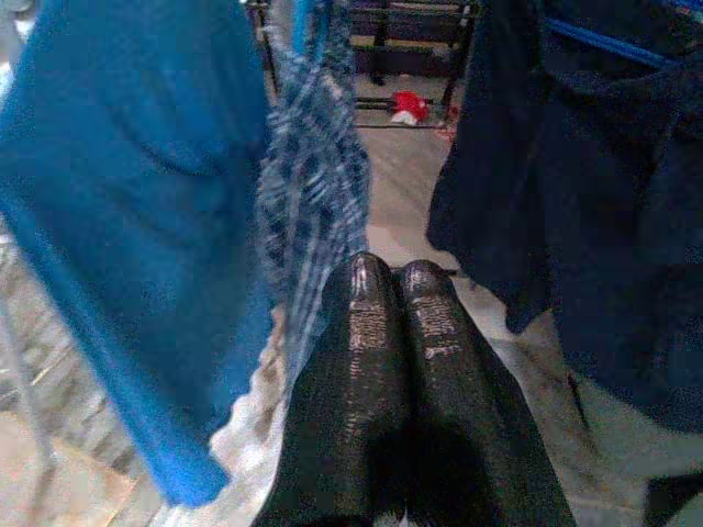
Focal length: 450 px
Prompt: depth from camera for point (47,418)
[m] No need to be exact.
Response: 0.82 m

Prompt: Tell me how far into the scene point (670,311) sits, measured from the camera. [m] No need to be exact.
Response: 0.41 m

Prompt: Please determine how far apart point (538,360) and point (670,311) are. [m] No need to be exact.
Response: 0.56 m

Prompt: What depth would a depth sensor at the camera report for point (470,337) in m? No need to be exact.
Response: 0.07 m

